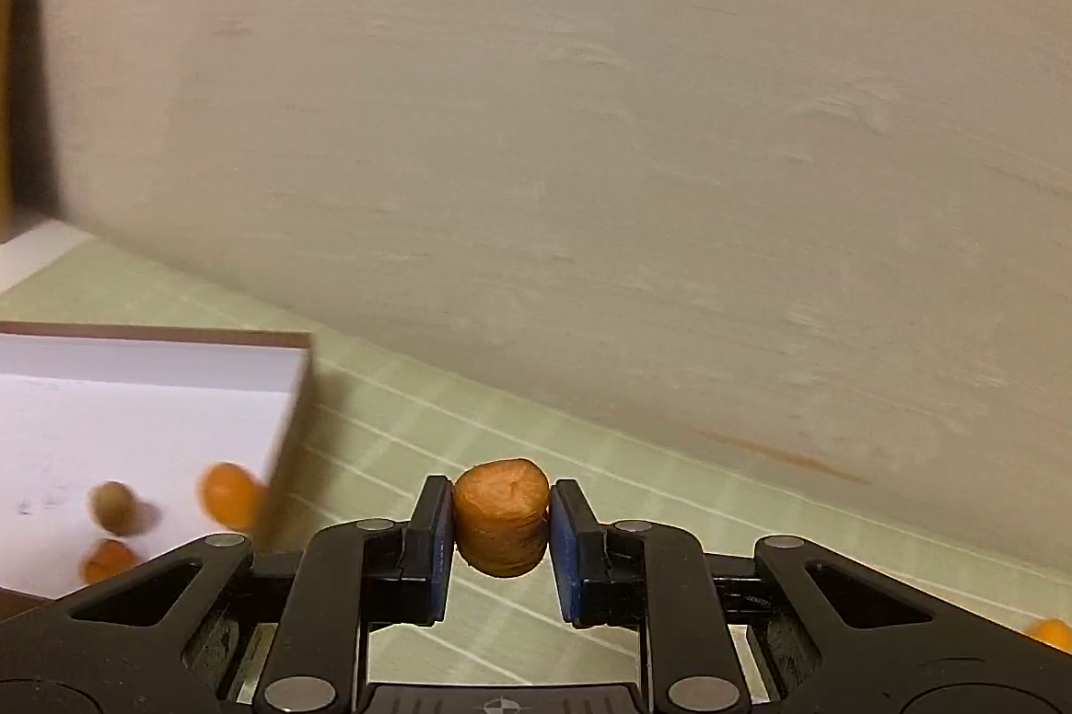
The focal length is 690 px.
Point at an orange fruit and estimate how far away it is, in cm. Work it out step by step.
Position in the image: (501, 516)
Edges: (501, 459), (501, 578)
Apparent span = 578 - 459 = 119 px
Real span: about 2.3 cm
Depth = focal length * real span / apparent span = 690 * 2.3 / 119 = 13.3 cm
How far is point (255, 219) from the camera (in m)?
0.49
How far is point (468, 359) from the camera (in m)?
0.46
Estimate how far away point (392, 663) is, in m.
0.26
